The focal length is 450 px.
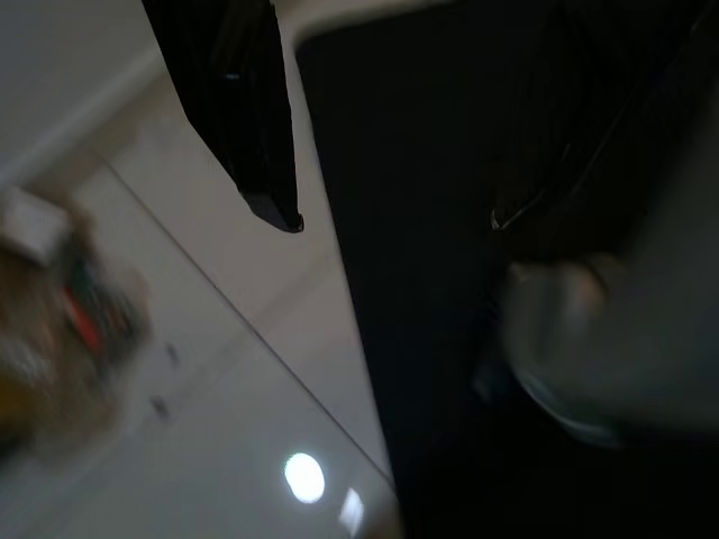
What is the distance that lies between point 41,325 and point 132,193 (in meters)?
0.241

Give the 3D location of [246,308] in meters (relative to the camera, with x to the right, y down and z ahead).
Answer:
(-0.164, 0.042, 0.647)

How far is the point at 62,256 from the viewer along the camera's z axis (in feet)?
2.014

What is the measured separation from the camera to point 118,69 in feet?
2.018

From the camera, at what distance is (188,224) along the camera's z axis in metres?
0.682

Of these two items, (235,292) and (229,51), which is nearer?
(229,51)

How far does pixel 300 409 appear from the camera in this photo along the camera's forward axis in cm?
61.3

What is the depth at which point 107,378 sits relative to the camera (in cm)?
62.4

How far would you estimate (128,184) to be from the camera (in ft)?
2.310

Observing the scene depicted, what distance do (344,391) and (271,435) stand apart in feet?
0.380

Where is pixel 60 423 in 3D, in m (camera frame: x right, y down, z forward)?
(-0.410, 0.198, 0.606)

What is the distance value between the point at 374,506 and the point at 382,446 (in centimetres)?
7.7

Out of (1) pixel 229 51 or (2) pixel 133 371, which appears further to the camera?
(2) pixel 133 371

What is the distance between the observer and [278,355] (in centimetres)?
63.0

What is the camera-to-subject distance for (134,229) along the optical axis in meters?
0.684

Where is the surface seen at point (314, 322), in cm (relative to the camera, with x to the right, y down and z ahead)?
(-6.5, 6.2, 63.5)

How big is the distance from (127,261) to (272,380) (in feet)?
0.942

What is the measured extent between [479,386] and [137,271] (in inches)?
20.48

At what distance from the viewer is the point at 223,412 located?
61.9cm

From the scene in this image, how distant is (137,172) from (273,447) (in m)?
0.476
